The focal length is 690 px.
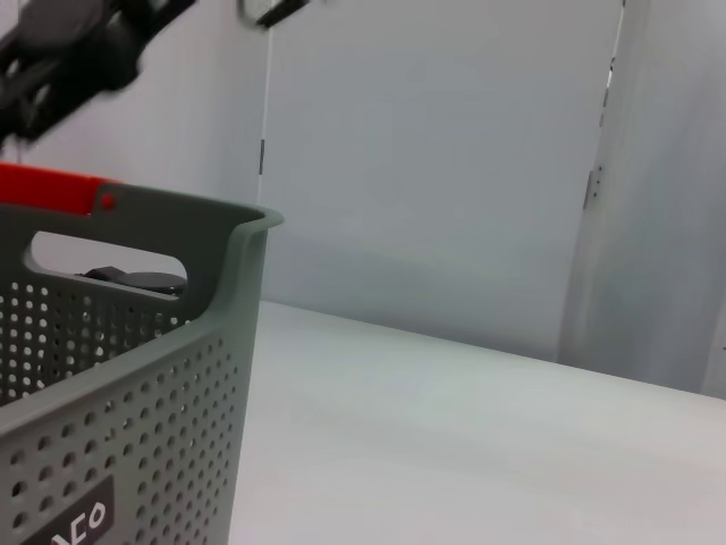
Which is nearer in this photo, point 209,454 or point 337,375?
point 209,454

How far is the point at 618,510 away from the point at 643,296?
427 mm

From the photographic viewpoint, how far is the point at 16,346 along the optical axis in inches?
17.10

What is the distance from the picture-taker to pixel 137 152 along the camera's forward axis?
63.9cm

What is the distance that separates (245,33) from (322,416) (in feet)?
1.51

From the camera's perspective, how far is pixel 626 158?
0.79 m

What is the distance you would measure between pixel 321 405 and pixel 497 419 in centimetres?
15.4

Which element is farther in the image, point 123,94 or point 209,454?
point 123,94

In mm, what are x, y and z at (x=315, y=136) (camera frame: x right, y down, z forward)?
(-49, -171, 842)

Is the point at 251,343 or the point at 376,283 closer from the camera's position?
the point at 251,343

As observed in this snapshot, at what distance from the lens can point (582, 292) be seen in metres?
0.81

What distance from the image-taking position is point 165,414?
10.71 inches

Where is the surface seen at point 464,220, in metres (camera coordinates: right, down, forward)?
(0.128, -0.066, 0.813)

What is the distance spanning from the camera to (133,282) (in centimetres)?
46.4

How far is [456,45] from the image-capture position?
0.78 metres

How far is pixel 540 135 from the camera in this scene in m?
0.78

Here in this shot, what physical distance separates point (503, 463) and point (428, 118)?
1.400 ft

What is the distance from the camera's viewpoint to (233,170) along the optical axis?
811 millimetres

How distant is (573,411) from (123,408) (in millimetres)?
497

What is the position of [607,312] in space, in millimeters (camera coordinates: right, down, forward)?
(299, 42, 828)

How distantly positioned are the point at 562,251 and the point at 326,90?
0.34 metres

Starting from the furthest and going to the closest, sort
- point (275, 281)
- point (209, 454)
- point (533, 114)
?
point (275, 281), point (533, 114), point (209, 454)

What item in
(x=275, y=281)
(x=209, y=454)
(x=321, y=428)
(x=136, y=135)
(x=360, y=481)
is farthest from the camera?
(x=275, y=281)
